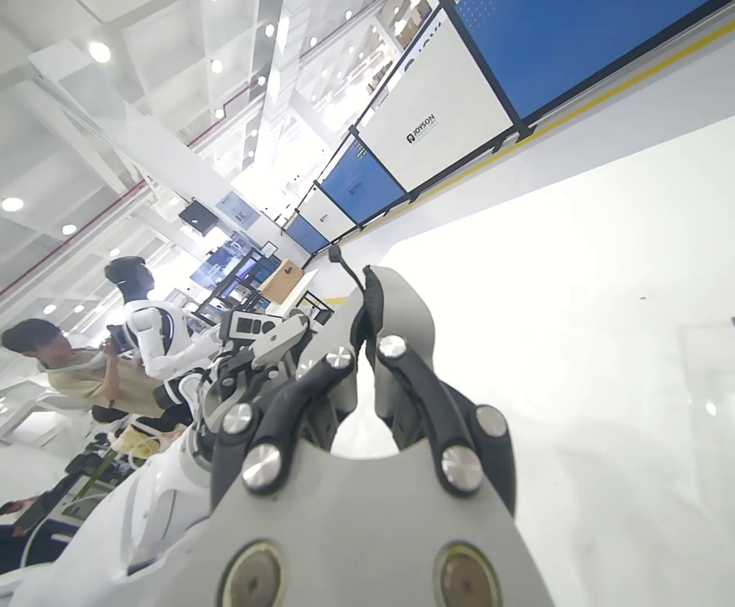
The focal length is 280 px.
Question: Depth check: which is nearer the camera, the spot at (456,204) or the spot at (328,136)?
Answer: the spot at (456,204)

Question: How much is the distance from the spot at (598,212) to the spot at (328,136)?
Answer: roughly 23 ft

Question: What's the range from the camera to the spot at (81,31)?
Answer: roughly 11 ft

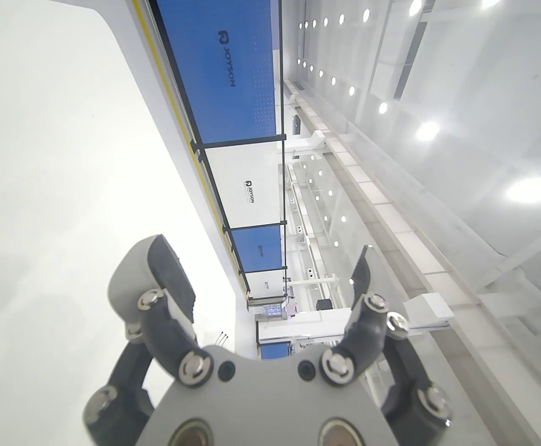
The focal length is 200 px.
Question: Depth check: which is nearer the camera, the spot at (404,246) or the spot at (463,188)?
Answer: the spot at (463,188)

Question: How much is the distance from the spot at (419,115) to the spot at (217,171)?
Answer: roughly 10 ft

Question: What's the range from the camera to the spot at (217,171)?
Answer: roughly 7 ft

